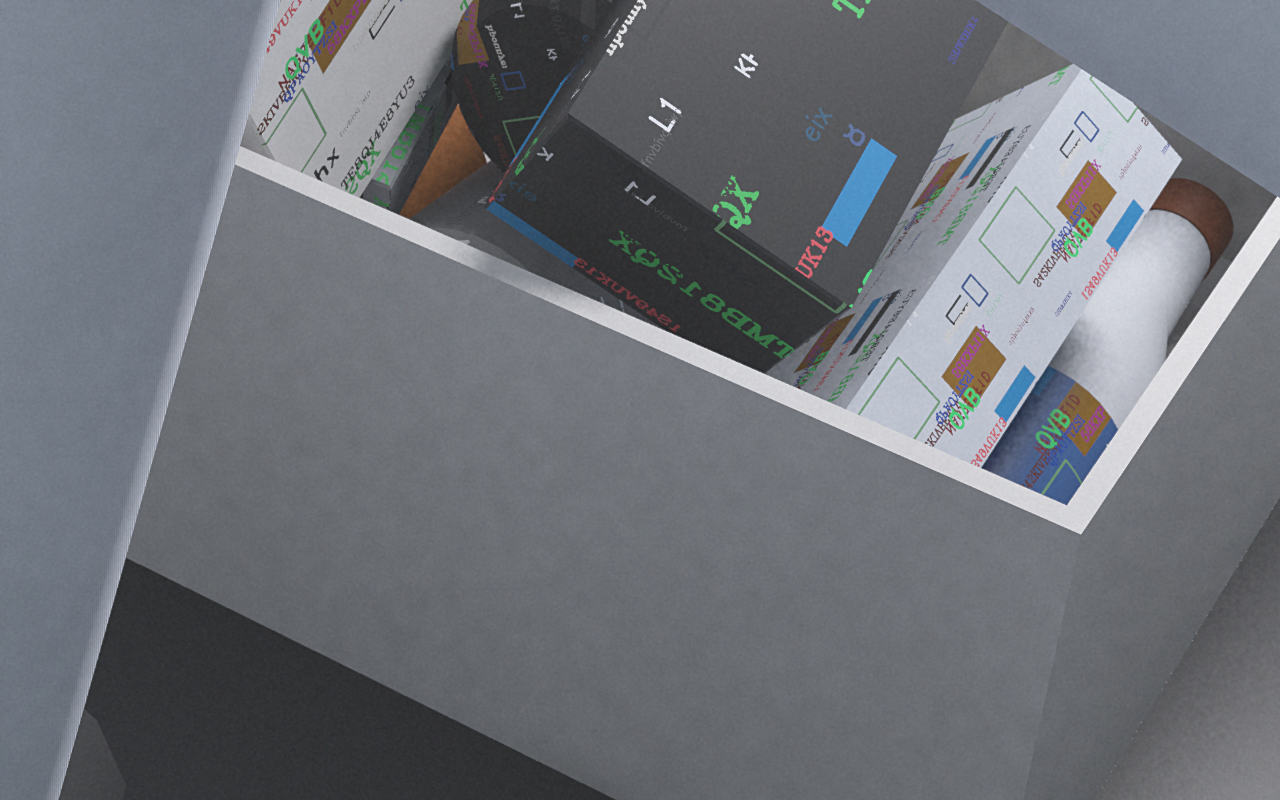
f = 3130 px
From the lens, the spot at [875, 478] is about 28.2 inches away.
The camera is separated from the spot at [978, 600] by 28.5 inches.
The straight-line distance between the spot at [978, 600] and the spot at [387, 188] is 8.4 inches.
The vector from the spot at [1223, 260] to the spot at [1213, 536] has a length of 7.0 inches.
